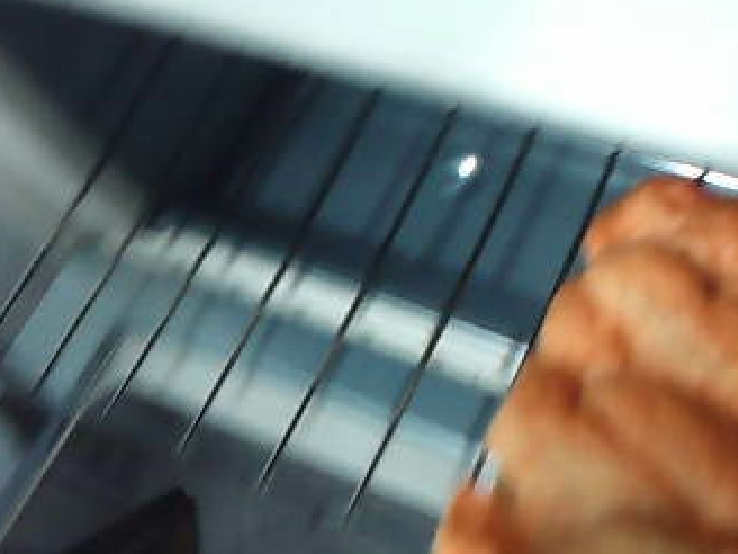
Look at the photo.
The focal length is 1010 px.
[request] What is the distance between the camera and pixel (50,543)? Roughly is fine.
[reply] 0.34 m.
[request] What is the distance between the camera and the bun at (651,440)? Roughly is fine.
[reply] 0.17 m.
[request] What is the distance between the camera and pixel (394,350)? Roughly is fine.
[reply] 0.31 m.
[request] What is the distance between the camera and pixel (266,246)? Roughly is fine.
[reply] 0.32 m.
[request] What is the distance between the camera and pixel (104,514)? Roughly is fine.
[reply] 0.34 m.
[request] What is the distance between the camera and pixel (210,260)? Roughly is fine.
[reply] 0.32 m.
